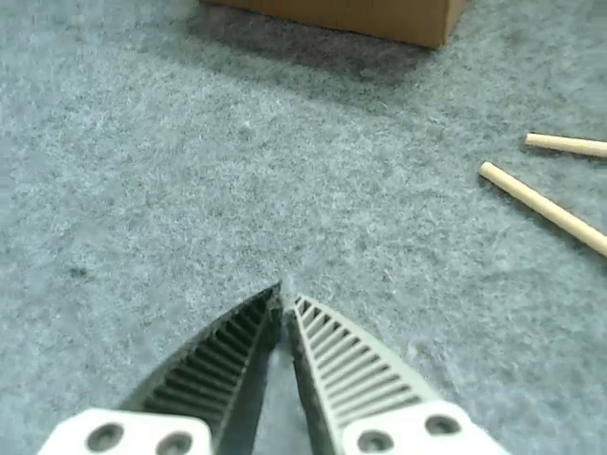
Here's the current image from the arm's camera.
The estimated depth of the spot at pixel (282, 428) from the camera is 15.2 cm.
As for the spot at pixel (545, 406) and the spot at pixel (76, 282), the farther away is the spot at pixel (76, 282).
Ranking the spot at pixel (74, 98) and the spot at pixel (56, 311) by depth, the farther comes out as the spot at pixel (74, 98).
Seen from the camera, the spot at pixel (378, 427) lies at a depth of 7.4 cm.
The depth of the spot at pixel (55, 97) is 25.0 cm.
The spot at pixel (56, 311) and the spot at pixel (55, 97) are 13.1 cm apart.
